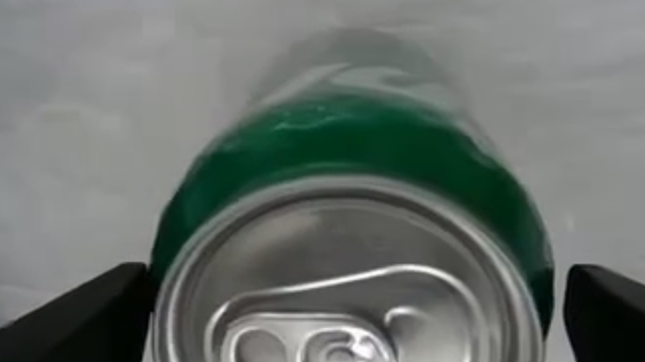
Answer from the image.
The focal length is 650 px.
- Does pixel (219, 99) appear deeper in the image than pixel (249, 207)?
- Yes
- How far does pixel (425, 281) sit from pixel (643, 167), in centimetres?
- 14.2 cm
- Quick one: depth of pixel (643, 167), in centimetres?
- 20.4 cm
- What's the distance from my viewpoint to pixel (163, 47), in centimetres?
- 19.8 cm
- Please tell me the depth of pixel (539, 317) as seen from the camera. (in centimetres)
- 9.5 cm
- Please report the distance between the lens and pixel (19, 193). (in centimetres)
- 21.8 cm
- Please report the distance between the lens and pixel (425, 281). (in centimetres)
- 9.1 cm
